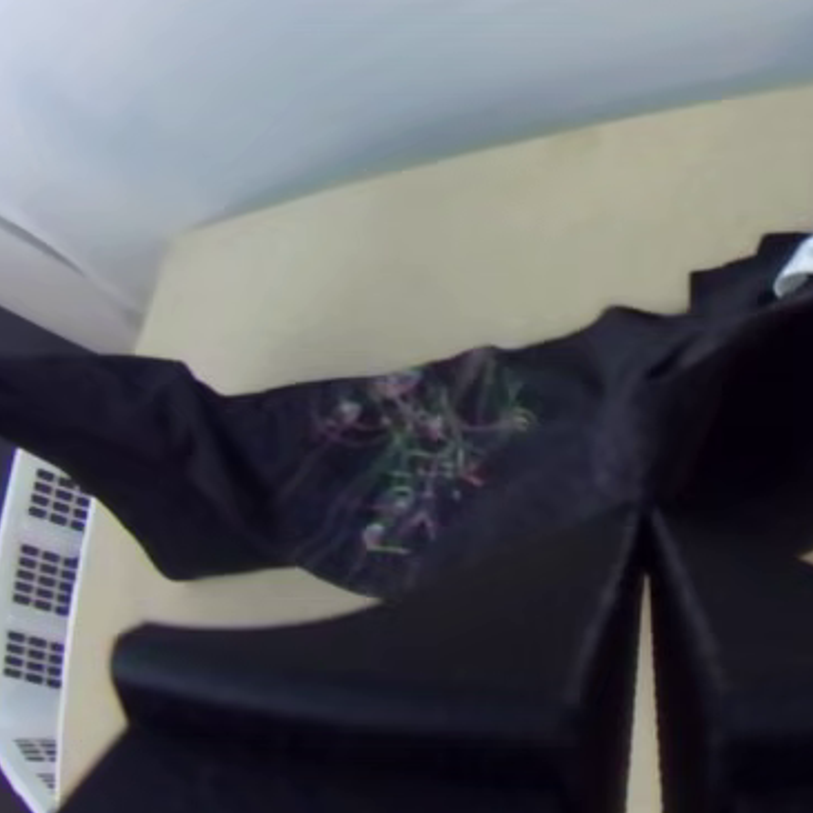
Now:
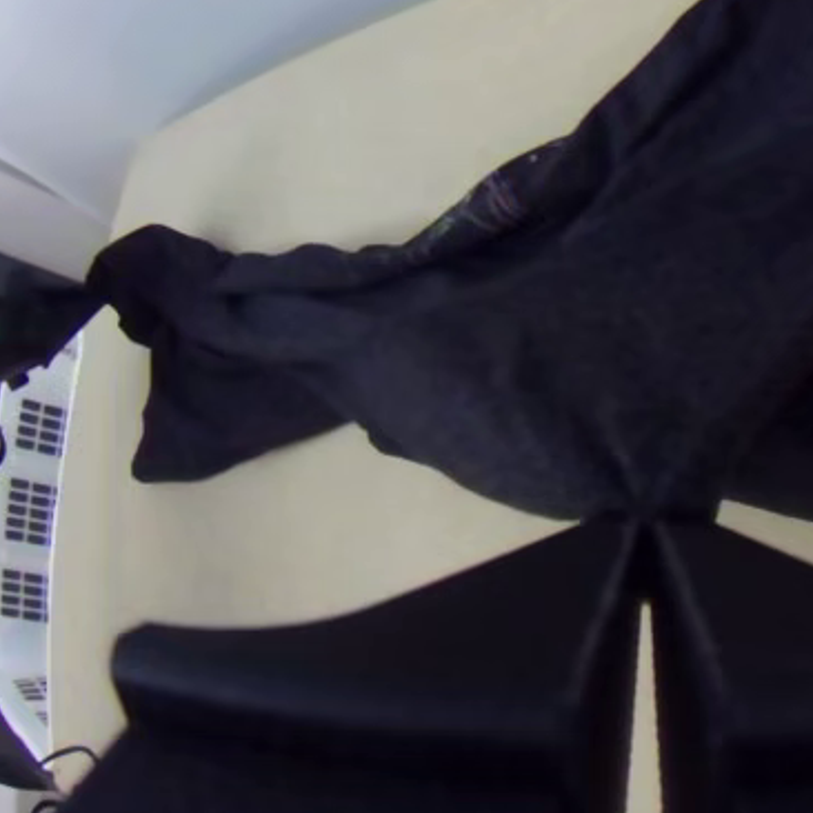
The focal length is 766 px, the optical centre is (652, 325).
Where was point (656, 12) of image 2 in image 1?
[694, 197]
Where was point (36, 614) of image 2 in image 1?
[41, 678]
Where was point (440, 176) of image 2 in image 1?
[488, 332]
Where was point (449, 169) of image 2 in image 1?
[497, 327]
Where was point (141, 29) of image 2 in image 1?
[186, 138]
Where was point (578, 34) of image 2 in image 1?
[620, 210]
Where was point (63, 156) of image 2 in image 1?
[93, 239]
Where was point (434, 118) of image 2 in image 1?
[481, 274]
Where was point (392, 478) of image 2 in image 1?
hidden
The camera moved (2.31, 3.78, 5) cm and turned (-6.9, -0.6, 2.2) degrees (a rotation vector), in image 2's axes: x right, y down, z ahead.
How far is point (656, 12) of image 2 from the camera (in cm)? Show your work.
Match in image 1: (694, 197)
Lens distortion: too large to triangulate
Estimated depth ≈ 38.5 cm
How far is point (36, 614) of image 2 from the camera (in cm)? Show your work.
Match in image 1: (41, 678)
Lens distortion: too large to triangulate
Estimated depth ≈ 83.7 cm
